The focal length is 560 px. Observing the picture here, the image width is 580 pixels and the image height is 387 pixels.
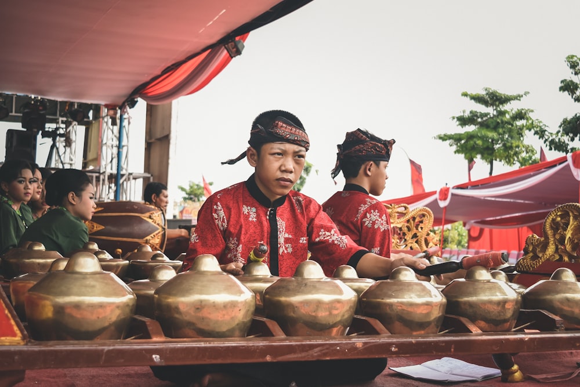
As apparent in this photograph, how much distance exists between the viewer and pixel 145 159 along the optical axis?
1600 cm

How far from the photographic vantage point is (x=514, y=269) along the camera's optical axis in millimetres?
2148

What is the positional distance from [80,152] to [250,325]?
14414mm

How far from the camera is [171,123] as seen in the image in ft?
47.1

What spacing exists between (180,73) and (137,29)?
1.14 metres

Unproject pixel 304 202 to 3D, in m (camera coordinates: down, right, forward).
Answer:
(0.04, 0.06, 2.23)

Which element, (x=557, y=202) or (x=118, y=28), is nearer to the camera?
(x=118, y=28)

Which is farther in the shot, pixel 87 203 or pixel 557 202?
pixel 557 202

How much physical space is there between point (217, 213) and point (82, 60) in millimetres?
4026

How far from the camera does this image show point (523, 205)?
1219 cm

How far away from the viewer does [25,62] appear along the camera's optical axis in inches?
221

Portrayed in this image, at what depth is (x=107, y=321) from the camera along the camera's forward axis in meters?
0.98

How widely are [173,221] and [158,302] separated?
919 cm

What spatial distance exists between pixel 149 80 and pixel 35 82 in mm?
1429

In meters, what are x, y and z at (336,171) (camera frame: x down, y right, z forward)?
(-0.12, 0.26, 3.10)

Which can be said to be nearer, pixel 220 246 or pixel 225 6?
pixel 220 246

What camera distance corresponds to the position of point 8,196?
12.3ft

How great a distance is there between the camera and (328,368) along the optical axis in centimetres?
159

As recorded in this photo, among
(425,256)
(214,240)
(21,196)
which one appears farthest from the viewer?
(21,196)

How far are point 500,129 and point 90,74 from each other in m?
14.0

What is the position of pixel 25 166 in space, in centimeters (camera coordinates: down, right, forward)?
(-18, -178, 376)

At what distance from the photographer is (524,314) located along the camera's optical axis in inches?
53.9

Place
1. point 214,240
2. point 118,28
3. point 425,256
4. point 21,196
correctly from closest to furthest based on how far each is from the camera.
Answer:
point 214,240
point 425,256
point 21,196
point 118,28
